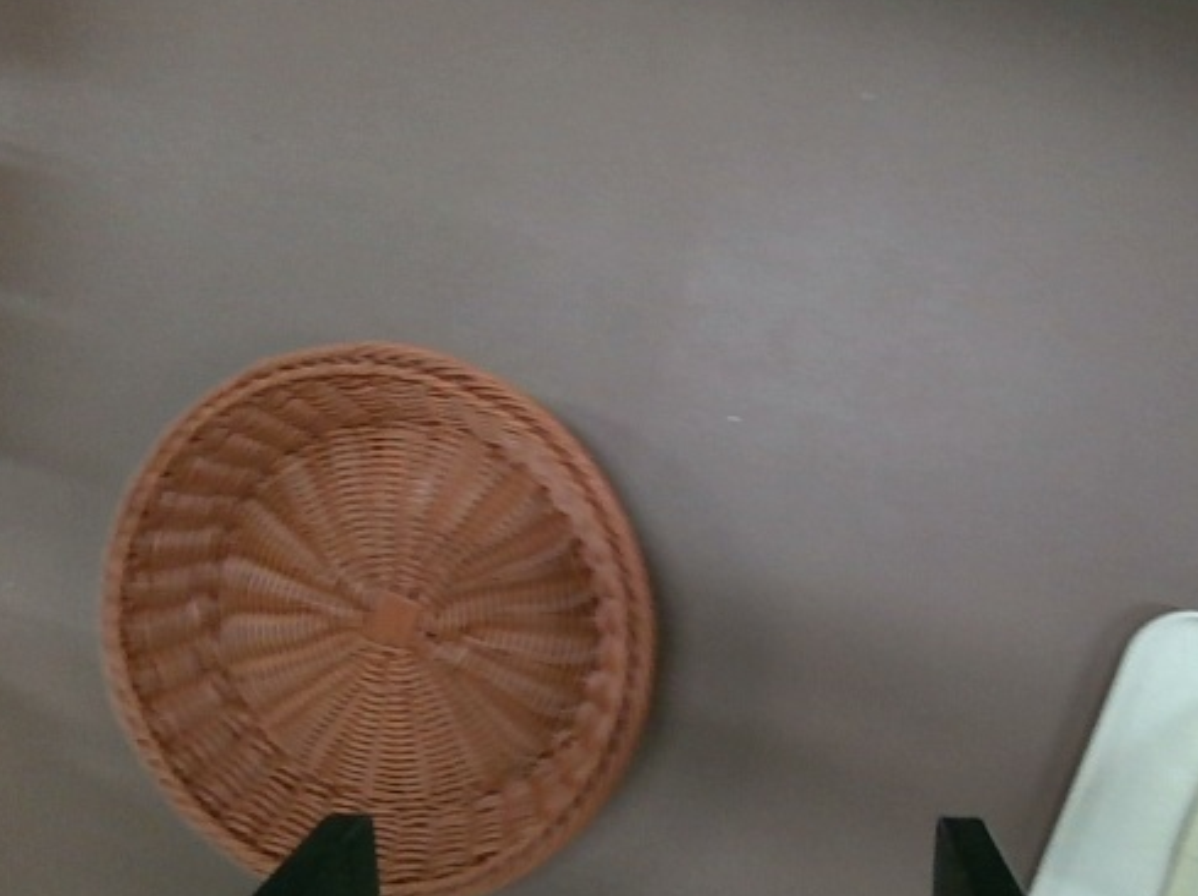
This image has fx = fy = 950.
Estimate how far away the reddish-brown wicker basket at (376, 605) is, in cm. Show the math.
Actual size: about 28.8 cm
Opposite edges: (111, 553), (650, 688)
Size in pixels = sqrt((650 - 111)^2 + (688 - 553)^2) = 556 px
Depth = focal length * actual size / size in pixels = 950 * 28.8 / 556 = 49.2 cm
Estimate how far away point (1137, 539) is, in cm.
50.8
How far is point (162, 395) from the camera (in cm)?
53.5
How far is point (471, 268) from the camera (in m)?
0.52
